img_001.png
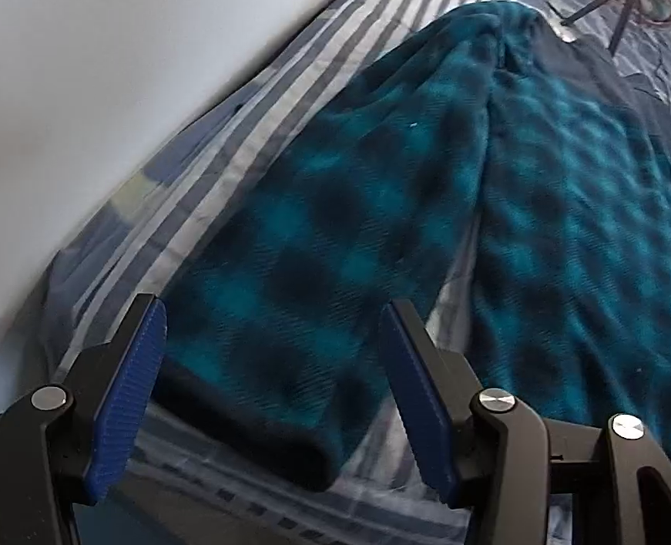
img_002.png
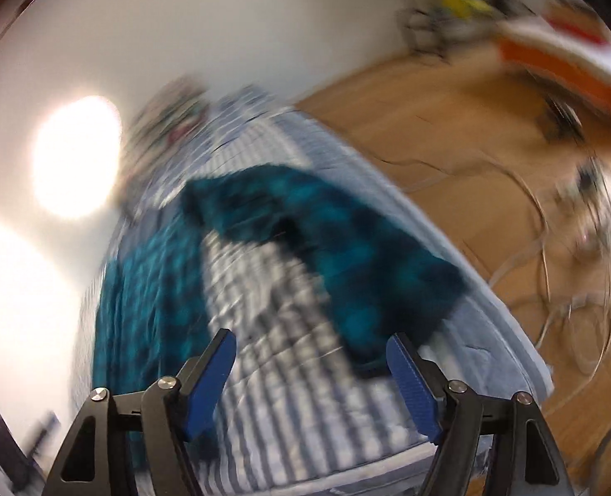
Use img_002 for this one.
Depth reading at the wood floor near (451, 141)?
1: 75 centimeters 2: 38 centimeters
1: 75 centimeters

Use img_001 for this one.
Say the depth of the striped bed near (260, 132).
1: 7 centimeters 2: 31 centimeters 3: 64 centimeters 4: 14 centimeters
2: 31 centimeters

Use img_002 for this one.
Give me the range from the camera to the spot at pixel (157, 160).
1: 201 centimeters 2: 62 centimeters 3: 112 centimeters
3: 112 centimeters

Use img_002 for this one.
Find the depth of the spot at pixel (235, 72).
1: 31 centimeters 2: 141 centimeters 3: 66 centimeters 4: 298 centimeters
2: 141 centimeters

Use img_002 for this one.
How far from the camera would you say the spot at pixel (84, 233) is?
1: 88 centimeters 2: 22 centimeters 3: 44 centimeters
1: 88 centimeters

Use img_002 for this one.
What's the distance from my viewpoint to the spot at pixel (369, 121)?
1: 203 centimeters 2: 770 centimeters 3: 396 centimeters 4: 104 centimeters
4: 104 centimeters

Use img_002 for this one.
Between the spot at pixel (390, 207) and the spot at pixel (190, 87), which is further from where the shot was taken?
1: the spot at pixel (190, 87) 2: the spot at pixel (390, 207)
1: the spot at pixel (190, 87)

